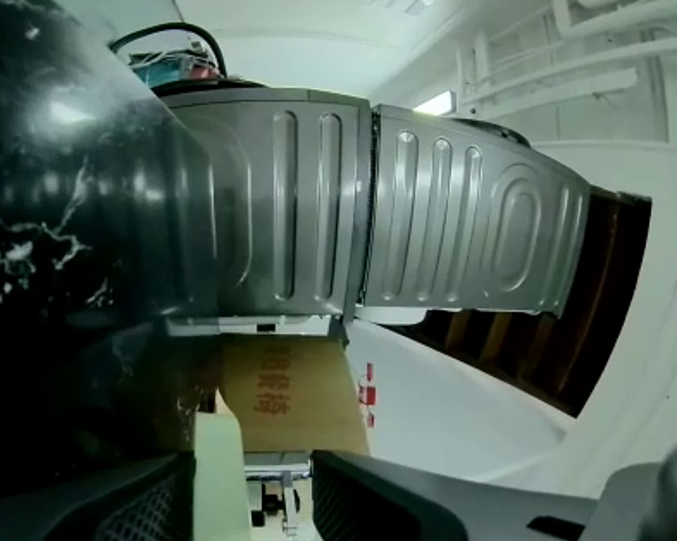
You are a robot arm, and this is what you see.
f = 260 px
Operator: Estimate depth: the surface at column 419, row 223.
Robot: approximately 68.5 centimetres
Operator: Estimate depth: the grey ribbed panel near column 393, row 224.
Robot: approximately 66.5 centimetres
Operator: Estimate depth: the surface at column 228, row 388.
Robot: approximately 62.8 centimetres
Operator: Estimate depth: the surface at column 422, row 350.
Robot: approximately 235.5 centimetres
